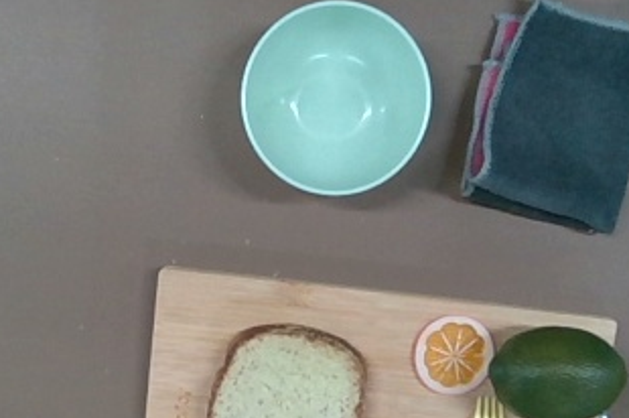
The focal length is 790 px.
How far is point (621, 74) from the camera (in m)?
0.53
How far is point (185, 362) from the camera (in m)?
0.56
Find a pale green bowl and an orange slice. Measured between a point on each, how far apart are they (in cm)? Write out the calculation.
Pale green bowl: pixel (335, 78), depth ≈ 52.6 cm
Orange slice: pixel (453, 347), depth ≈ 55.6 cm
Difference across the image ≈ 20.1 cm
Depth difference = 55.6 - 52.6 = 3.0 cm
Straight-line distance = √(difference across the image² + depth difference²) = √(20.1² + 3.0²) = 20.3 cm
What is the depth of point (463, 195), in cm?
54.1
